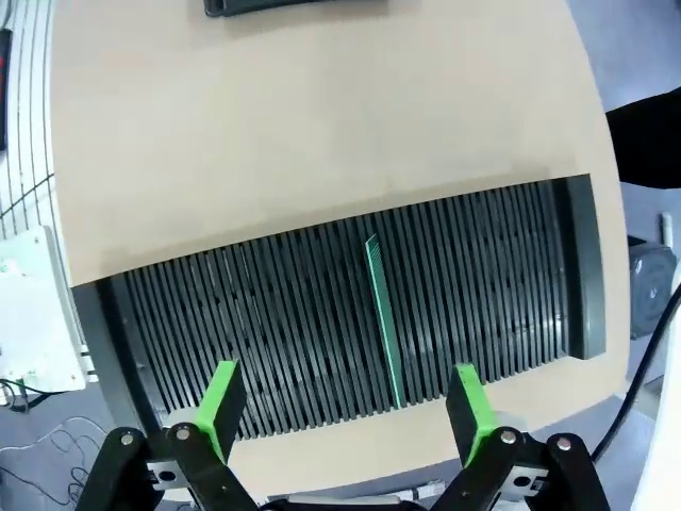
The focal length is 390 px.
Checking: how far is the spot at pixel 490,366 from the spot at pixel 172,260? Use centimetres. No need to be exact. Answer in JSON.
Answer:
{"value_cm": 31}
So how far away from us is the spot at pixel 164,146 in this picture? Use centimetres. No need to be exact. Answer in JSON.
Answer:
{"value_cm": 31}
Of the two, the spot at pixel 490,366 and the spot at pixel 103,298, which is closest to the camera? Answer in JSON.
Answer:
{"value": "spot at pixel 103,298"}
What's the camera depth reading for the spot at pixel 448,133? Use centimetres. No need to be exact. Answer in JSON.
Answer:
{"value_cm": 33}
the spot at pixel 299,359 further than 70 cm from cam
Answer in JSON.
Answer:
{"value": false}
Looking at this photo, what's the depth of the spot at pixel 172,260? Use centimetres. No need to be exact. Answer in JSON.
Answer:
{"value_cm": 31}
Find the depth of the spot at pixel 557,332. Use centimetres. No need to be exact. Answer in JSON.
Answer:
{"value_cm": 33}
